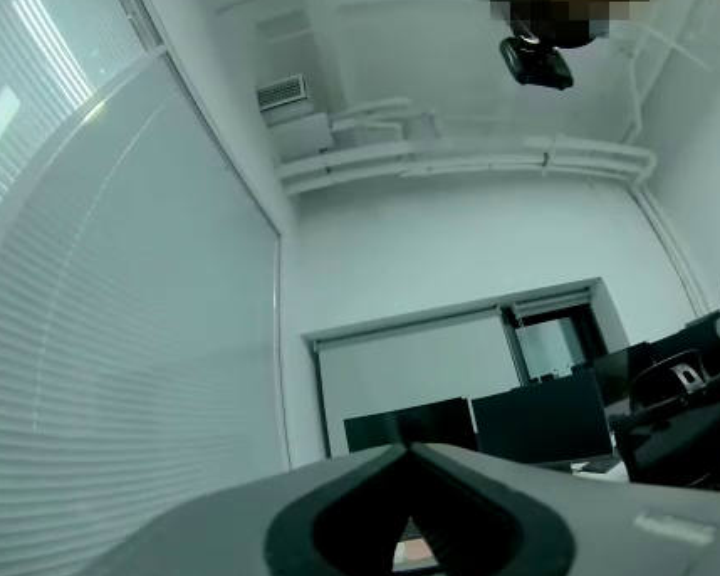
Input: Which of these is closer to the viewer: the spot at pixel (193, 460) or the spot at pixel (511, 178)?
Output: the spot at pixel (193, 460)
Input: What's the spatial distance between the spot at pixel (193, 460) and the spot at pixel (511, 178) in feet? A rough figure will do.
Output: 9 ft
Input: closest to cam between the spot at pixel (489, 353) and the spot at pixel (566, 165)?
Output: the spot at pixel (489, 353)
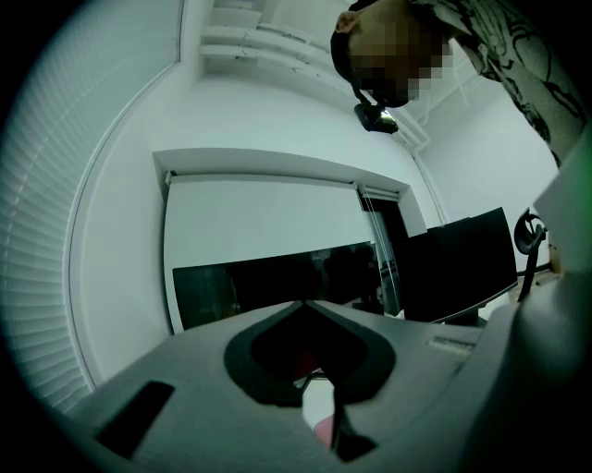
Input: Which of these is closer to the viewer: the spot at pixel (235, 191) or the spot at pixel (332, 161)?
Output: the spot at pixel (235, 191)
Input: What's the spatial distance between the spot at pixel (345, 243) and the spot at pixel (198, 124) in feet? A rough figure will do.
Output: 4 ft
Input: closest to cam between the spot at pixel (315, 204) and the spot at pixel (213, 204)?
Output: the spot at pixel (213, 204)
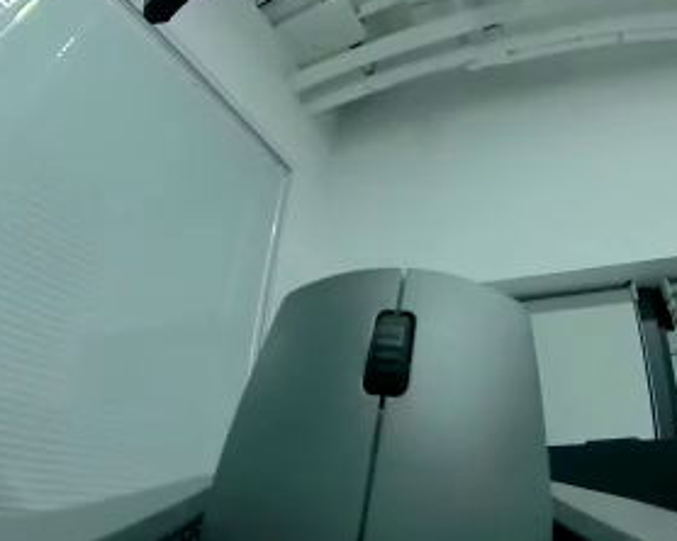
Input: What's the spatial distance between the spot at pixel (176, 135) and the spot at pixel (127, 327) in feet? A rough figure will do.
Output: 2 ft
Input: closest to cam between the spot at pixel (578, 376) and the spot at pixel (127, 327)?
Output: the spot at pixel (127, 327)
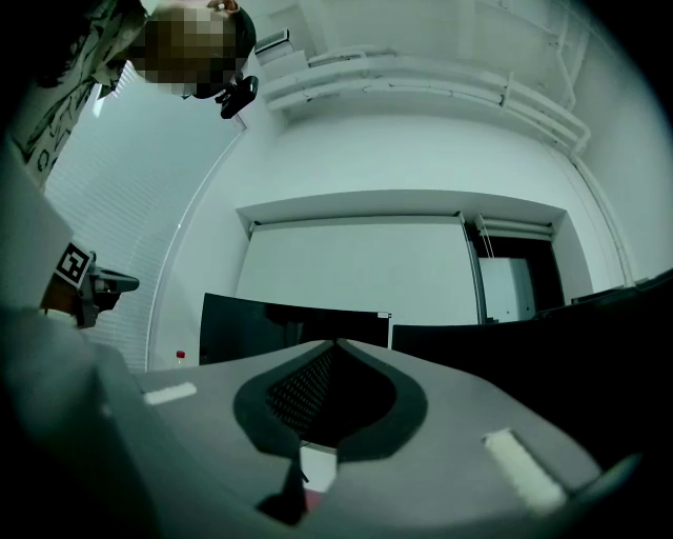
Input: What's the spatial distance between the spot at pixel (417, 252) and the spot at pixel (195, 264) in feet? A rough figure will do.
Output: 4 ft
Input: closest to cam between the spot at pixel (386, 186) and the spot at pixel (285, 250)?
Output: the spot at pixel (386, 186)
